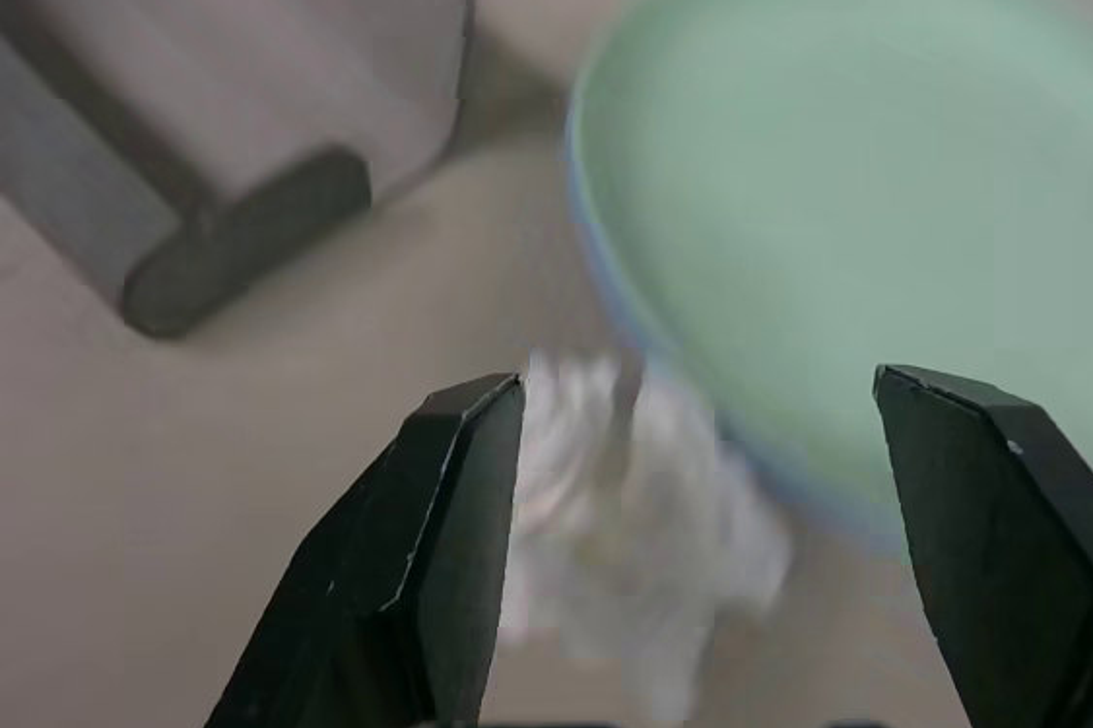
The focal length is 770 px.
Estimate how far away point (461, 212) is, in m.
0.183
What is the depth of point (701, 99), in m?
0.207
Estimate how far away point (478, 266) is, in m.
0.176
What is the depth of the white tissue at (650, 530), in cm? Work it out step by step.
Physical size ≈ 5.7 cm
Edges: (634, 683), (667, 380)
Apparent size = √((667 − 634)² + (683 − 380)²) = 305 px
Depth = focal length × physical size / apparent size = 770 × 5.7 / 305 = 14.4 cm
